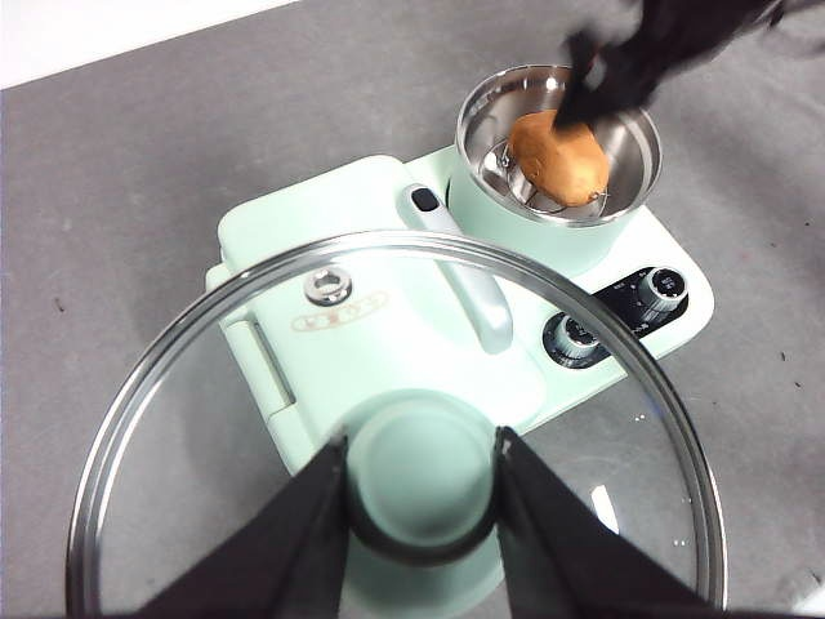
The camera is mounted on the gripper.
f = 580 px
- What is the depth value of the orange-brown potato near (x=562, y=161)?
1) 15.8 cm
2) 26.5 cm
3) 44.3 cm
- 3
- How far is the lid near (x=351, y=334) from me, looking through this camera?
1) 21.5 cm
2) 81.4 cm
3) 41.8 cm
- 3
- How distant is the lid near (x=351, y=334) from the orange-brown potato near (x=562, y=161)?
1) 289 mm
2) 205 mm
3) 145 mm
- 2
